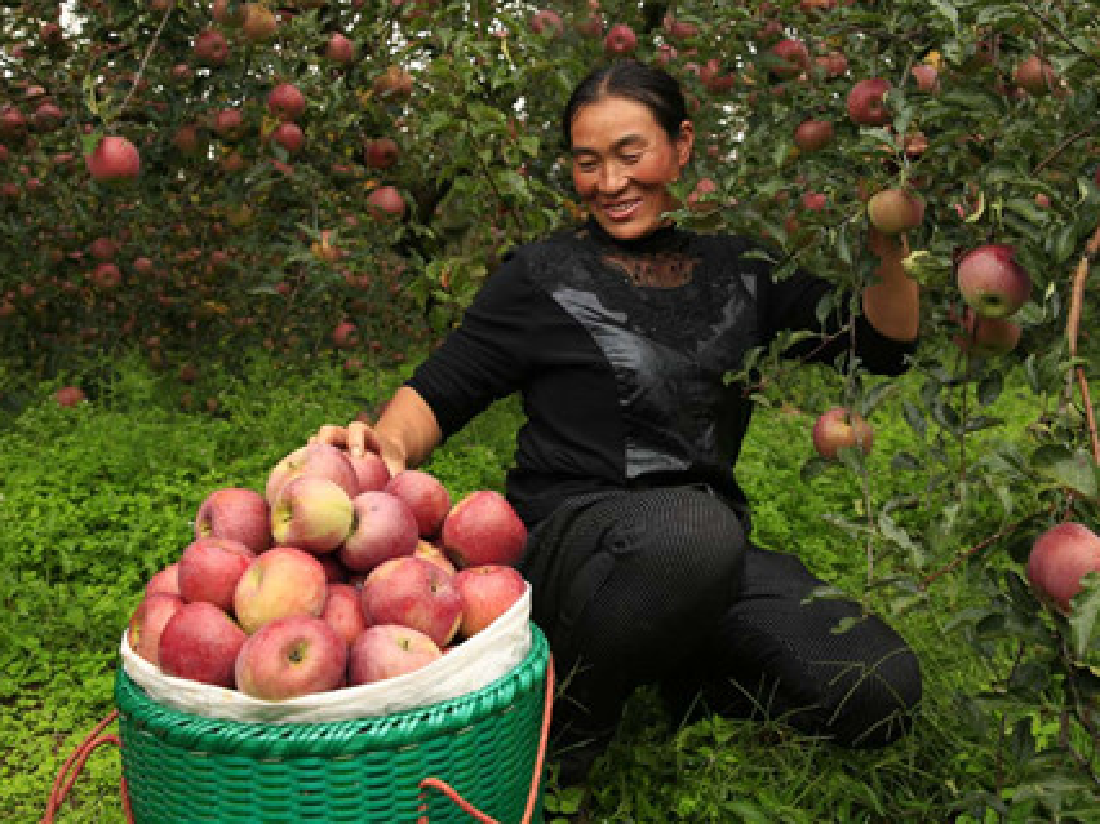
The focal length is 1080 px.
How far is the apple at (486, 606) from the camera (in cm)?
155.0
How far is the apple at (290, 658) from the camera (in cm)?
131.2
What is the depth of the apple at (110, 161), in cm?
282.8
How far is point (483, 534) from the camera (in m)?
1.757
